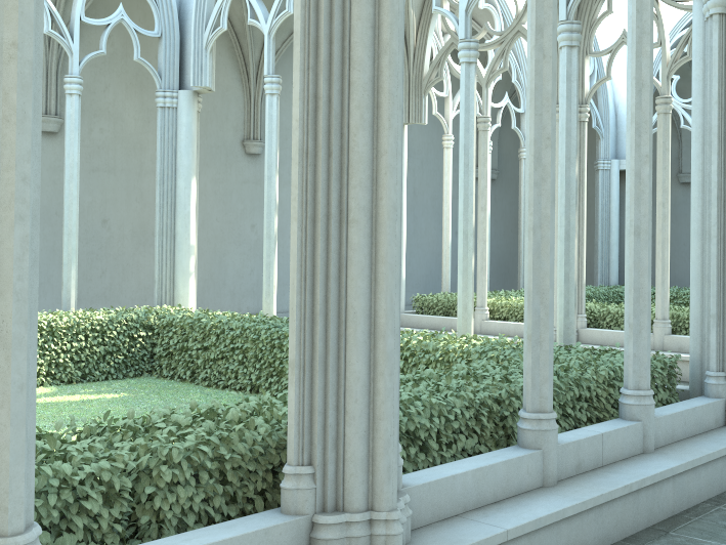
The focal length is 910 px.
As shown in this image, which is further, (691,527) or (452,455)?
(691,527)

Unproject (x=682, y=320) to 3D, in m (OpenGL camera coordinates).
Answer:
(4.72, -0.71, -13.20)

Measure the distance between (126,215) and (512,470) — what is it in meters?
13.7

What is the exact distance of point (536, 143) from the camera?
5.55 meters

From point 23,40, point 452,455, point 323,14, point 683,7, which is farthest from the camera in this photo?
point 683,7

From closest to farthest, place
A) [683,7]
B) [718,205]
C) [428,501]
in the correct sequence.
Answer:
[428,501] < [718,205] < [683,7]

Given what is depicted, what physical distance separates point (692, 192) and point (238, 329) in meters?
5.51

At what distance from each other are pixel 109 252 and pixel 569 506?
45.4 ft

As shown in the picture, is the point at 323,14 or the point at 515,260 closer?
the point at 323,14

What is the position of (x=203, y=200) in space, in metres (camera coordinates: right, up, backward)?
(-3.30, 1.50, -19.00)

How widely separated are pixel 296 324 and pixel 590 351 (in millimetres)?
4593

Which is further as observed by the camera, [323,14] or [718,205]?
[718,205]

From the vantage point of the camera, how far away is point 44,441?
4.26 meters

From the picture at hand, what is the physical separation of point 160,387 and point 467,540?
285 inches

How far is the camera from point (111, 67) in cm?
1742

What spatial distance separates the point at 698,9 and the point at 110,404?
7189mm

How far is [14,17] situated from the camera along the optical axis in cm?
320

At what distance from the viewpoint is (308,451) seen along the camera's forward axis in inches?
168

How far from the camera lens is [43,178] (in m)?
16.6

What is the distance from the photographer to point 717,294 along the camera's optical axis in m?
7.48

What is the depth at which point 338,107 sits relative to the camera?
4.23 m

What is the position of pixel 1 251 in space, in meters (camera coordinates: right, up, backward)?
(-1.25, 0.07, -3.23)

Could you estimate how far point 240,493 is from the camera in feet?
14.7
